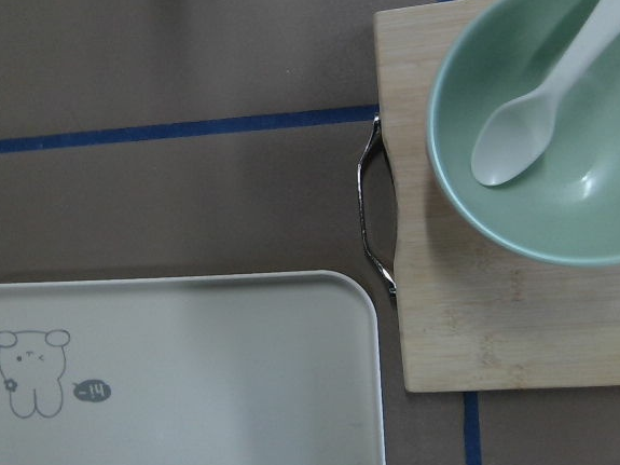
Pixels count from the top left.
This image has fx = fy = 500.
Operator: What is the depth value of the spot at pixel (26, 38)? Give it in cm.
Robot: Roughly 36.3 cm
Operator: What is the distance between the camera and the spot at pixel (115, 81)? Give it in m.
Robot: Roughly 0.354 m
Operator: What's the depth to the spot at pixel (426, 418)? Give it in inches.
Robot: Roughly 12.9 in
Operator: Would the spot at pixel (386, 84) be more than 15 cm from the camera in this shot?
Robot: Yes
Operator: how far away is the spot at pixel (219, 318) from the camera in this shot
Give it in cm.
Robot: Roughly 34.9 cm
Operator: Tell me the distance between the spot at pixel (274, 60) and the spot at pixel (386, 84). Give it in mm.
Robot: Roughly 81 mm
